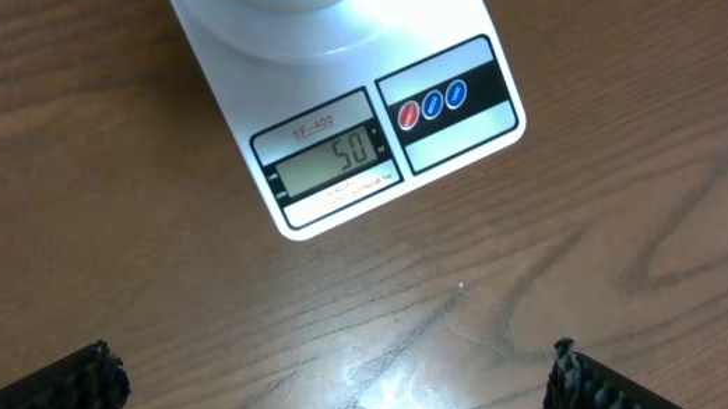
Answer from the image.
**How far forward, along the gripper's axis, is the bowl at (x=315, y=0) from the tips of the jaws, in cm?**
13.7

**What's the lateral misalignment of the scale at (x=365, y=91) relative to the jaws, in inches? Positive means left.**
-0.5

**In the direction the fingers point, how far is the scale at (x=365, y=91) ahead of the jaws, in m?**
0.173

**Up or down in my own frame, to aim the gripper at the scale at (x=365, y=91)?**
up

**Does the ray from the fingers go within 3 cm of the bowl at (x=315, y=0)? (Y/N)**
N

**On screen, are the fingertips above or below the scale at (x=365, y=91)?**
below

